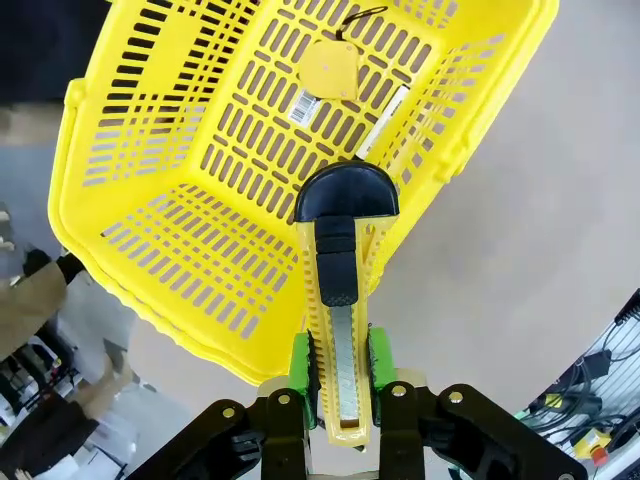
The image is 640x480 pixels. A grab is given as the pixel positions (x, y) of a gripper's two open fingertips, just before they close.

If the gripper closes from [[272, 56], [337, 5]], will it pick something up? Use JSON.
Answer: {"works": false, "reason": "misses"}

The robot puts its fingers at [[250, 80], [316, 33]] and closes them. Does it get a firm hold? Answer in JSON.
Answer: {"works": false, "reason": "slips"}

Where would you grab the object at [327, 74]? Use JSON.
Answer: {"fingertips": [[293, 72], [370, 71]]}

